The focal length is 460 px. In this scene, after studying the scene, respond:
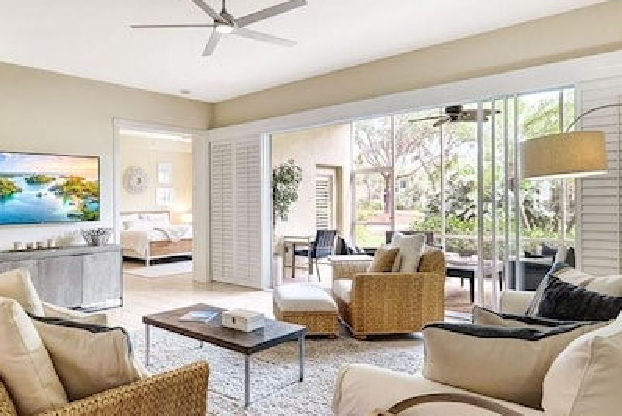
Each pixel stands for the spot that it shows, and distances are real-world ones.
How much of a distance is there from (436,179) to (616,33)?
4882 millimetres

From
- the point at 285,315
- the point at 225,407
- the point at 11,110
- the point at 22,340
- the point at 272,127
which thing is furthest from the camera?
the point at 272,127

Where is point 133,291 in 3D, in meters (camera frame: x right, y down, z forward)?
(-2.34, 1.10, 5.75)

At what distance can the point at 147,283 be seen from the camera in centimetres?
631

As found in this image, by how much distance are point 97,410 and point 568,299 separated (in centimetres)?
203

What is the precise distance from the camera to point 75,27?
3.63m

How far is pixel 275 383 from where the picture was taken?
116 inches

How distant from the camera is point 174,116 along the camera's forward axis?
6178 mm

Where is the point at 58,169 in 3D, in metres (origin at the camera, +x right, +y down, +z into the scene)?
(-2.82, -0.43, 4.81)

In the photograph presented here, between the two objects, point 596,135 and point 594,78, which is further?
point 594,78

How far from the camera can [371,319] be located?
397 cm

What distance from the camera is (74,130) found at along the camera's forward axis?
16.5ft

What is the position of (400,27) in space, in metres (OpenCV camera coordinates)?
(0.75, -1.55, 4.05)

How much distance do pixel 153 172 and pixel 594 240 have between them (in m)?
8.51

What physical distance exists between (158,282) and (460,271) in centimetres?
405

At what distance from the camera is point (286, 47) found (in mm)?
4398

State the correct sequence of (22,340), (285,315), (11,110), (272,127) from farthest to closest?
1. (272,127)
2. (11,110)
3. (285,315)
4. (22,340)

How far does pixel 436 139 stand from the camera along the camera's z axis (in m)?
8.79

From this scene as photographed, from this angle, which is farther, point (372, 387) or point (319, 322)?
point (319, 322)

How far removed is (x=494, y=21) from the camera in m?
4.03

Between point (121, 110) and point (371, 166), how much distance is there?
16.9ft

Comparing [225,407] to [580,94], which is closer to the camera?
[225,407]

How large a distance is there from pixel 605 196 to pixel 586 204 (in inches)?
5.2
